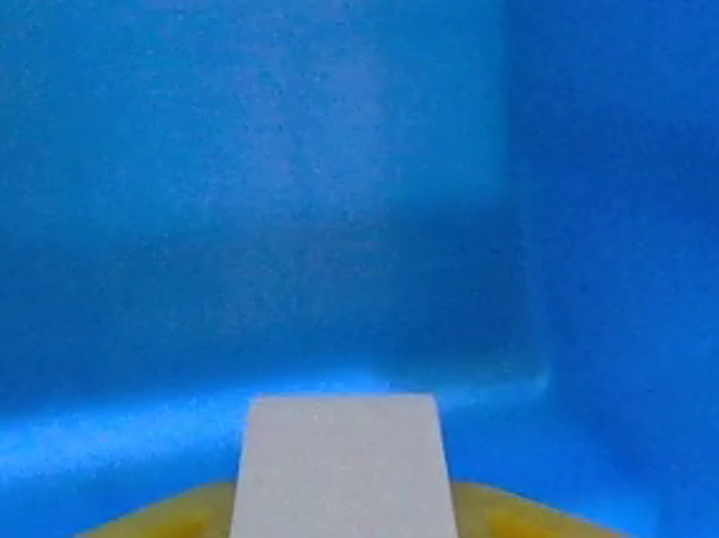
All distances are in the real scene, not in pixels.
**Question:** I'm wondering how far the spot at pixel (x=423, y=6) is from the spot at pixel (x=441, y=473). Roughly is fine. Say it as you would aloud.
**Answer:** Thirteen centimetres

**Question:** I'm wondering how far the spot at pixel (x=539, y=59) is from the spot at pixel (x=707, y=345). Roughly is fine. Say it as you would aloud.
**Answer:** Six centimetres

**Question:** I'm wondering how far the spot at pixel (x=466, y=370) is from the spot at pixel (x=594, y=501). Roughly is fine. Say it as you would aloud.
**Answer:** Five centimetres

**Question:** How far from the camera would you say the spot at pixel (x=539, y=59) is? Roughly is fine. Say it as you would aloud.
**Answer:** Eighteen centimetres

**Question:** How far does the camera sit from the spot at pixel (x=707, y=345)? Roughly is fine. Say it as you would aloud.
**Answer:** Fourteen centimetres

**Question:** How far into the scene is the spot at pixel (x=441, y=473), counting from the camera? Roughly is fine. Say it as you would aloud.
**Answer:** Eight centimetres

